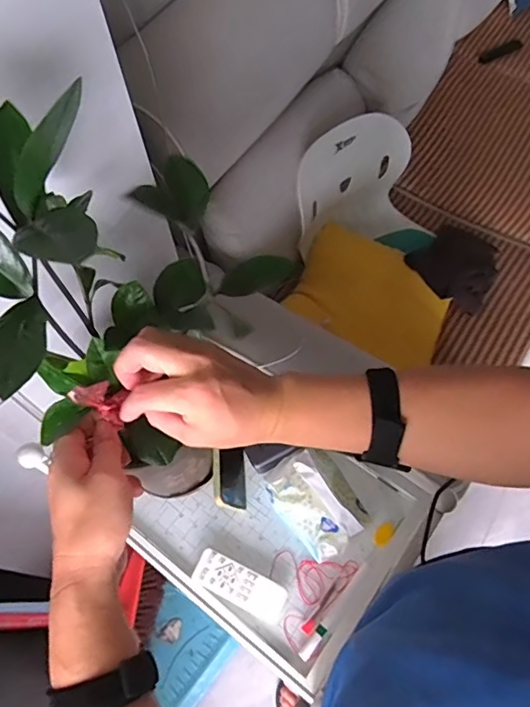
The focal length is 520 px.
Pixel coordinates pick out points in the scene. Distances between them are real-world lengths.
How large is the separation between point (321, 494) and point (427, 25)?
1388mm

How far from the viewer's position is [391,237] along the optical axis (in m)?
1.336

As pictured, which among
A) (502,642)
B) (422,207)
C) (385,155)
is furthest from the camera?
(422,207)

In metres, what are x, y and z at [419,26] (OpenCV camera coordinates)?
(0.429, -0.906, 1.434)

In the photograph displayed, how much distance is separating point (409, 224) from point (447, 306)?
28.8cm

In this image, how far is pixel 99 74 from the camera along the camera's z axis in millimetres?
468

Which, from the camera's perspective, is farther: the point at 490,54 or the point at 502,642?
the point at 490,54

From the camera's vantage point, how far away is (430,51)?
1.463 metres

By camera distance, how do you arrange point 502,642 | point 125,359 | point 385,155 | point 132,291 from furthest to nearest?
point 385,155
point 132,291
point 125,359
point 502,642

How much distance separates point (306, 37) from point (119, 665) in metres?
1.186

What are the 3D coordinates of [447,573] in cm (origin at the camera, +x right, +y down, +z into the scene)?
(15.3, 18.5, 43.6)

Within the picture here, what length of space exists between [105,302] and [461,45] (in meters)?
1.568

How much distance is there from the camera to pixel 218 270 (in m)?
1.102

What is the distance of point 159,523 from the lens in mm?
714

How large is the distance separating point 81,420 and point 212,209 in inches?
27.89

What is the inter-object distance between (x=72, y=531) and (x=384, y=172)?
3.611 feet

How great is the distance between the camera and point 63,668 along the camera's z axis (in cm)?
32.8

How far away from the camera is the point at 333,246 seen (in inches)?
50.37

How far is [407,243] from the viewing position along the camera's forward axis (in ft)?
4.385

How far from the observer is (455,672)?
0.304 metres

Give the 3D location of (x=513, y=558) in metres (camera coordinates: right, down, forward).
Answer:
(0.182, 0.151, 0.380)

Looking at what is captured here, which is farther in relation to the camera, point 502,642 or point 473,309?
point 473,309

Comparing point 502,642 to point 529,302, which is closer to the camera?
point 502,642
